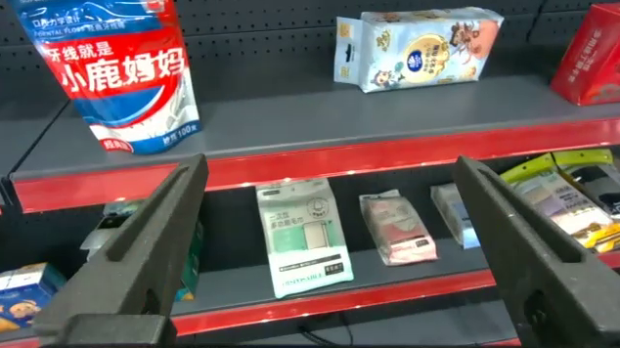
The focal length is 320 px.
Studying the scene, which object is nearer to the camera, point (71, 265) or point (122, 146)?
point (122, 146)

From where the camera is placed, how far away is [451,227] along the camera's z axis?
2.647ft

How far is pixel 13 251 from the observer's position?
742 mm

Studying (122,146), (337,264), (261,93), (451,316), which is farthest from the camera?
(451,316)

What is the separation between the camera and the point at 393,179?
2.920 feet

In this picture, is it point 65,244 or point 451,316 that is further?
point 451,316

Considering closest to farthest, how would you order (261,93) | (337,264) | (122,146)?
(122,146)
(261,93)
(337,264)

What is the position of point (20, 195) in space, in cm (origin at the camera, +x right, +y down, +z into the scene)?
(-34.3, 2.6, 37.9)

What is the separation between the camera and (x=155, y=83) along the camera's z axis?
36.9 centimetres

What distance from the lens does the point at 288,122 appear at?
444mm

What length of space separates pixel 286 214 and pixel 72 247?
21.31 inches

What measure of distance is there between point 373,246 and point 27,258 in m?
0.819

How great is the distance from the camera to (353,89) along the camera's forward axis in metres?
0.521

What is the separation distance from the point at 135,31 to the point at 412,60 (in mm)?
367

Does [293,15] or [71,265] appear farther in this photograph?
[71,265]

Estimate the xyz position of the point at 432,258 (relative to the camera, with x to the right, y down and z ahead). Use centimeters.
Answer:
(28.2, 19.5, 74.0)

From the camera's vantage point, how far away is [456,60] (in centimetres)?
50.2

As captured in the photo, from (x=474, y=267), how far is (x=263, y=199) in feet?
1.669

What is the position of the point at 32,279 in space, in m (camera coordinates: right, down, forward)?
(-0.567, 0.215, 0.653)

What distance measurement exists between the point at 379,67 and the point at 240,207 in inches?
20.68

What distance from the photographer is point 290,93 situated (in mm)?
514

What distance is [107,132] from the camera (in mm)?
389

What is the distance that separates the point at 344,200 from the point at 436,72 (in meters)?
0.434
